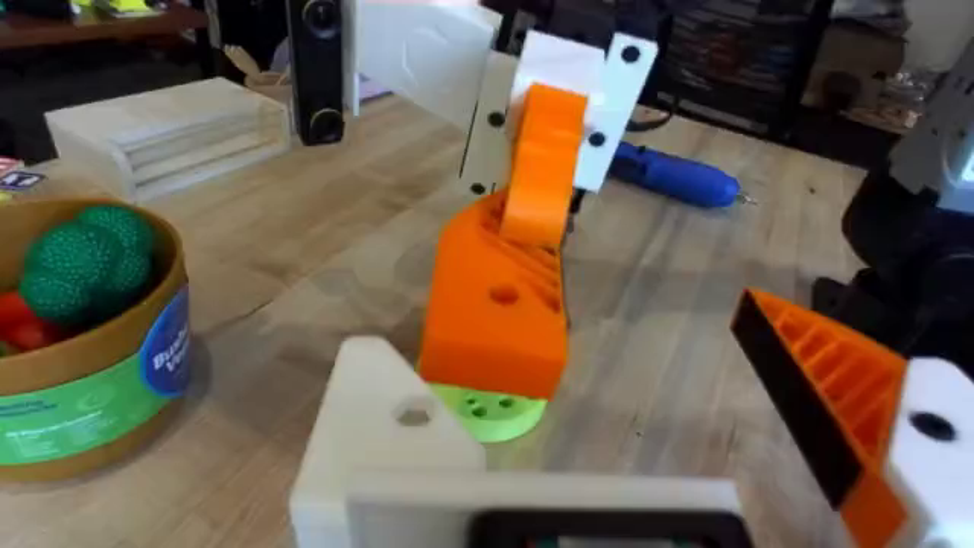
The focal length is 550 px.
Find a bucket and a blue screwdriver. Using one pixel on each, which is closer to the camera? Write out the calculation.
Bucket: at (93, 388), depth ≈ 26.2 cm
Blue screwdriver: at (691, 181), depth ≈ 63.8 cm
Comparison: 26.2 < 63.8
Closer to the camera: bucket
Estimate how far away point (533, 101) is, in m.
0.18
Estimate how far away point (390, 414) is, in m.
0.11
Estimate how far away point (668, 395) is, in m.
0.40
